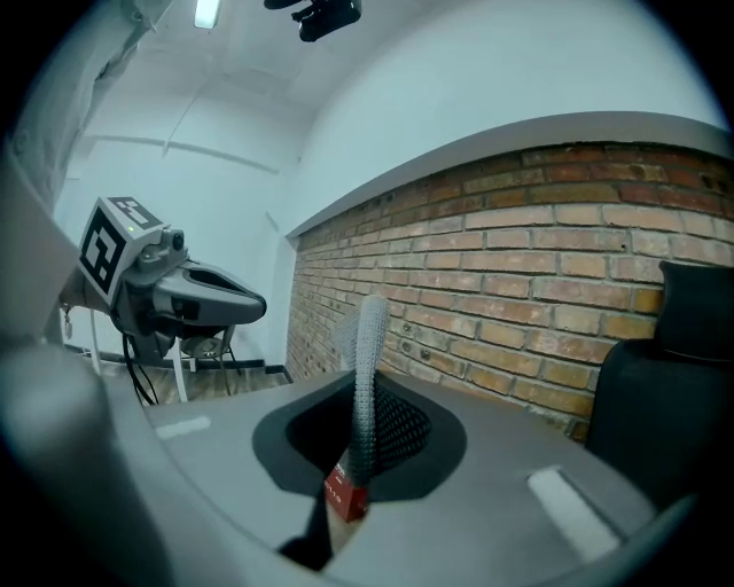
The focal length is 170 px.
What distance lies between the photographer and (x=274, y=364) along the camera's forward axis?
1.60 meters

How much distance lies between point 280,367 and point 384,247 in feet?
5.57

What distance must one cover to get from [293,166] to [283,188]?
0.978ft

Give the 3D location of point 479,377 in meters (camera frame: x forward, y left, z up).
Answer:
(0.370, -0.287, -0.233)

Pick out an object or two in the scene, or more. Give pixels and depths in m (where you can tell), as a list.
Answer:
- red box [344, 495]
- cloth [368, 344]: 0.103 m

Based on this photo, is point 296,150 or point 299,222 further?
point 296,150

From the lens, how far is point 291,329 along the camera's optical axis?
1541 mm

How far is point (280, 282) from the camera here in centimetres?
160.8

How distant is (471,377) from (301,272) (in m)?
1.45

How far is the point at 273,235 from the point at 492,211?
5.867 ft

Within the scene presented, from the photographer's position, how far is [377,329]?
0.354 feet

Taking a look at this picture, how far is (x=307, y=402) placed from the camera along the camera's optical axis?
0.06 metres

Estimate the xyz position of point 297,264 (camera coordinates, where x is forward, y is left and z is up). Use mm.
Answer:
(1609, 686, 225)

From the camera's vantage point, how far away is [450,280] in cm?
47.5

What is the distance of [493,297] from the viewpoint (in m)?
0.38

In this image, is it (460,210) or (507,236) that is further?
(460,210)

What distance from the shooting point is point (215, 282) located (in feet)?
0.52

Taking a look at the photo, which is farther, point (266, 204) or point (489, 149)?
point (266, 204)
